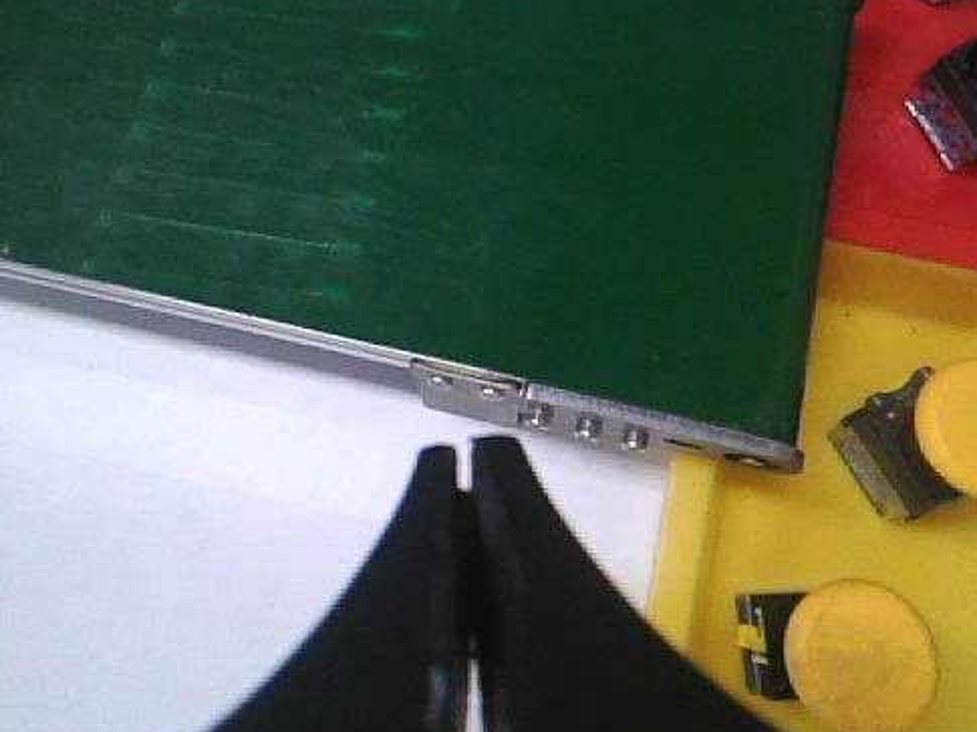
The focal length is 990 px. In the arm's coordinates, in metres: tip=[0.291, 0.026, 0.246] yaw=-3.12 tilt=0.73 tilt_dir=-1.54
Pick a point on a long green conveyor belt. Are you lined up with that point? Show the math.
Long green conveyor belt: pixel (438, 142)
Where the gripper would land if lowered straight down: (492, 589)
Gap right in the picture ≈ -0.013 m
Gap up in the picture ≈ 0.131 m
Picture right, in the arm's axes = (cos(yaw), sin(yaw)) = (cos(-3.12), sin(-3.12)) = (-1.000, -0.022)
Picture up, in the arm's axes = (-sin(yaw), cos(yaw)) = (0.022, -1.000)
Move = gap right * picture right + gap up * picture up = -0.013 * (-1.000, -0.022) + 0.131 * (0.022, -1.000) = (0.016, -0.131) m
New position = tip + move = (0.291, 0.026) + (0.016, -0.131) = (0.307, -0.105) m
Length of the move = sqrt(0.016^2 + (-0.131)^2) = 0.132 m
Lined up (within 0.02 m)? 0.132 >= 0.02, so no
